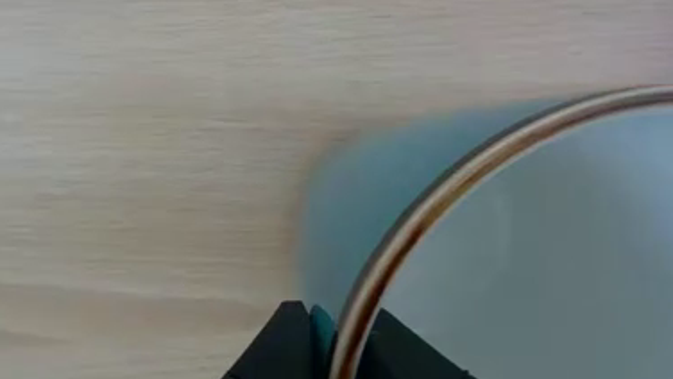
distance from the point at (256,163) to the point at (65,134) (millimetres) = 62
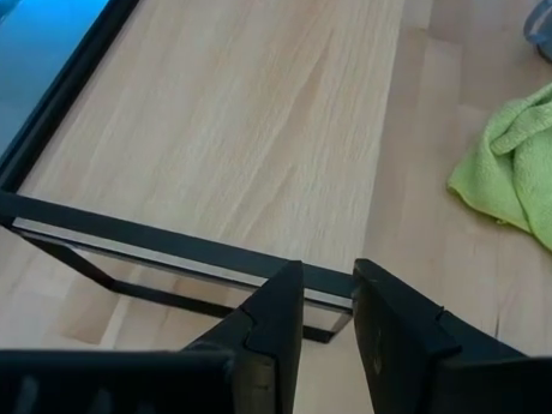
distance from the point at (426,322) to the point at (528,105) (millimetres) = 399
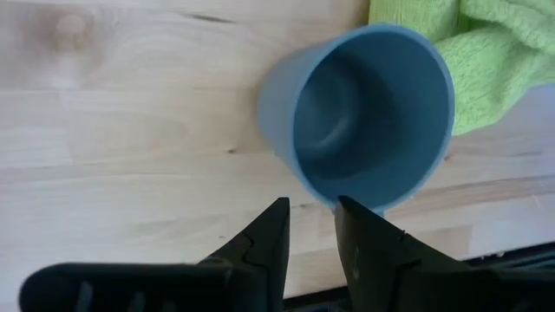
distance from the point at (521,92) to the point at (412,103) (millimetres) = 116
